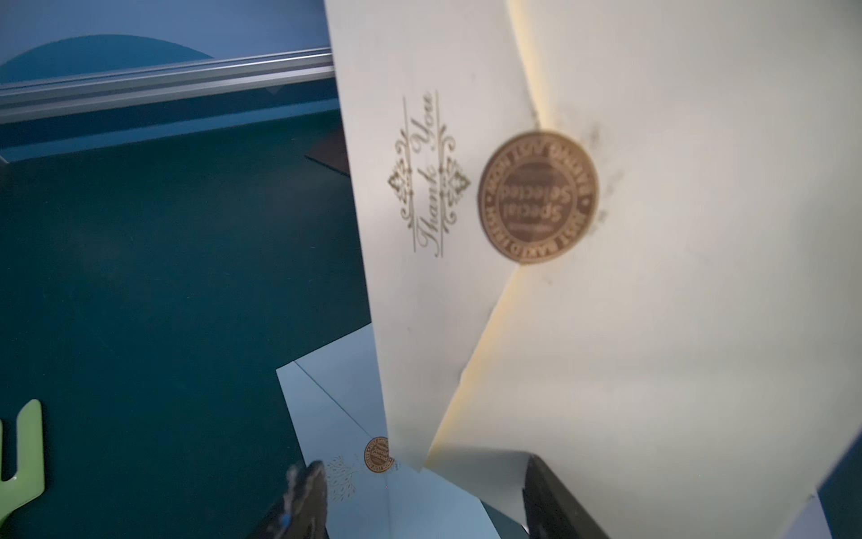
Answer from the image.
<question>What lateral correction lines the TCP up with the gold seal at (540,182), in inches? Roughly is fine. Count right as positive.</question>
<answer>1</answer>
<question>To get the gold seal at (540,182) straight ahead of the gripper, up or down in its camera view?</question>
<answer>up</answer>
<question>Looking down the gripper's axis, how far ahead of the tips is the round bronze wax seal at (378,461), in inches? Roughly is fine.</question>
<answer>4</answer>
